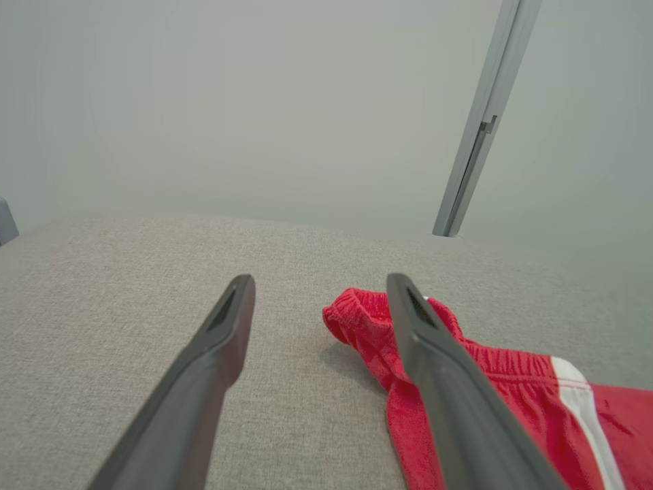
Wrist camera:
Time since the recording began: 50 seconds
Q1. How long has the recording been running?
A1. 50 seconds

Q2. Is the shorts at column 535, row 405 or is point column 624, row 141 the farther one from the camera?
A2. point column 624, row 141

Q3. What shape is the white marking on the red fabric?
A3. A long stripe

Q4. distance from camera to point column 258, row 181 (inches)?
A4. 28

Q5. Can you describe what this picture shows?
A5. A two-fingered gripper points toward a red piece of clothing with a white stripe, lying on a grey-beige surface in front of a pale wall or panel.

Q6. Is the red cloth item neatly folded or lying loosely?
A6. It is lying loosely and looks crumpled.

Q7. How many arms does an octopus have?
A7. An octopus has eight arms.

